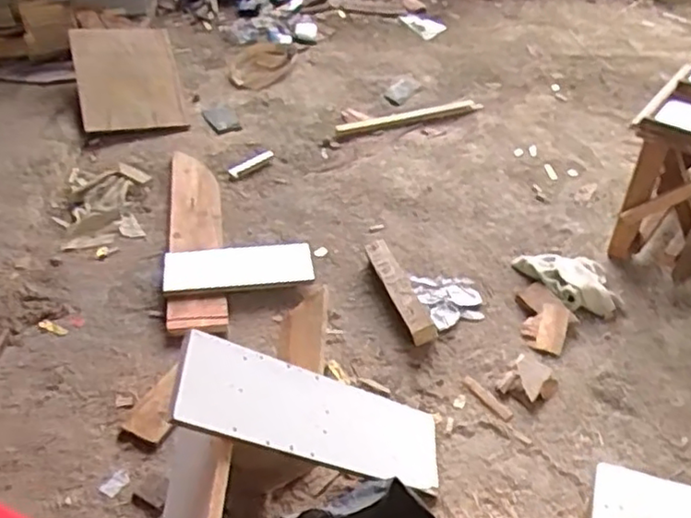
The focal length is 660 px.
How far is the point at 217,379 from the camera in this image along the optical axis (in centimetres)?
81.6

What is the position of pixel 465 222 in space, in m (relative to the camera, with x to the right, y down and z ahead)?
(0.261, -0.078, 1.393)

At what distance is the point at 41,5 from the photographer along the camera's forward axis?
181.4 centimetres

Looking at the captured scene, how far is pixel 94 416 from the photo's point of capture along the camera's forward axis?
1035 mm

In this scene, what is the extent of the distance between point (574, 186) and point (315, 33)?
0.998 m

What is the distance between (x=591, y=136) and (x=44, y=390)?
1.388 metres

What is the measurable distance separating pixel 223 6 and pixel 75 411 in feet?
5.143

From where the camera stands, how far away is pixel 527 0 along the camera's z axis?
7.676 ft

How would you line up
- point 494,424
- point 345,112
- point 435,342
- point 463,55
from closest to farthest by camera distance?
point 494,424 → point 435,342 → point 345,112 → point 463,55

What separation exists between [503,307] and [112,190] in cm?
84.2

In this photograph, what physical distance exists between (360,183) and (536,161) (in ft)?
1.463

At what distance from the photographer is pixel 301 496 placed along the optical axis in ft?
3.103

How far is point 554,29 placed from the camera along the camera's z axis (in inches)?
83.57

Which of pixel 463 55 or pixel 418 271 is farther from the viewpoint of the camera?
pixel 463 55

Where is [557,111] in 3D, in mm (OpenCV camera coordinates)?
(592, -411, 1775)

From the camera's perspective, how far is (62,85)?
175.3 centimetres

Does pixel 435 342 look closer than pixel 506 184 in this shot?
Yes

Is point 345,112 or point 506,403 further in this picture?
point 345,112

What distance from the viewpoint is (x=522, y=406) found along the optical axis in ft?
3.404

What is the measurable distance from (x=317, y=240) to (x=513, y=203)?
0.447 m

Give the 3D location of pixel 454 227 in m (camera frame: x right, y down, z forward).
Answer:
(0.234, -0.068, 1.380)

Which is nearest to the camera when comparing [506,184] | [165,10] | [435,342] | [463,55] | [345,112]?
[435,342]

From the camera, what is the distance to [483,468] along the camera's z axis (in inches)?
38.09
